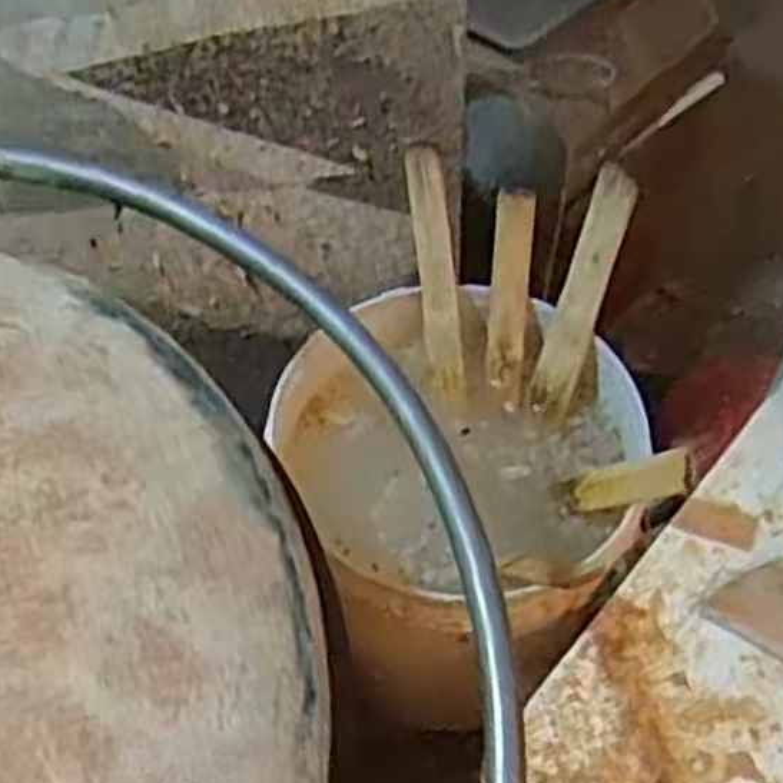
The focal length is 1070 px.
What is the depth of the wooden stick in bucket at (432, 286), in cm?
84.9
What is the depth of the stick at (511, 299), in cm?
85.2
